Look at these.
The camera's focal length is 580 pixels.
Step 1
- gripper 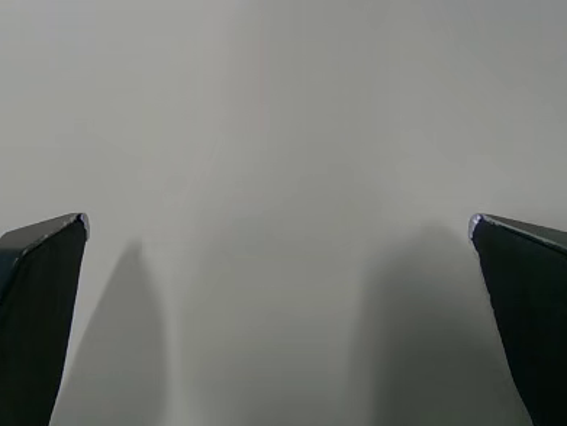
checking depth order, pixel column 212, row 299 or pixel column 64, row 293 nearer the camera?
Pixel column 64, row 293, I think.
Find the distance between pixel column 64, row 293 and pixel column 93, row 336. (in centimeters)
My estimate is 2.2 cm.
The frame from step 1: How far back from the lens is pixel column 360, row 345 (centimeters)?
Roughly 10.1 cm.
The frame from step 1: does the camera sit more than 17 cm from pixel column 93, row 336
No
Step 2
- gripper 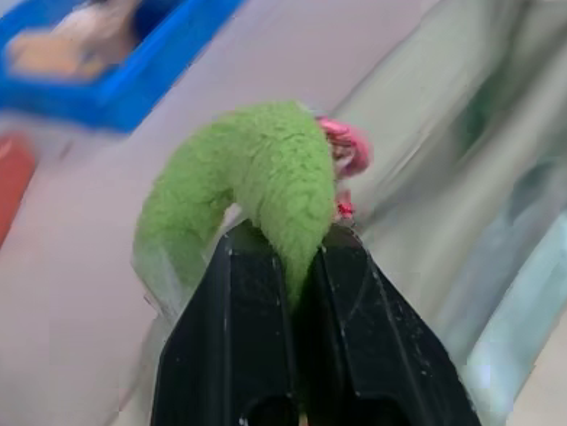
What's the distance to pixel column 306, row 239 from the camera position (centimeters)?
7.9 cm.
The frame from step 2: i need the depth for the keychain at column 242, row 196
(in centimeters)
It's roughly 9.1 cm from the lens.
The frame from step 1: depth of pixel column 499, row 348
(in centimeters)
It's roughly 9.9 cm from the lens.
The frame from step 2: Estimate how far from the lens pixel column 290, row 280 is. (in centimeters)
About 7.8 cm.
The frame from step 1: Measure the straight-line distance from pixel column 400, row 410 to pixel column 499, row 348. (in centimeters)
Close to 2.0 cm.
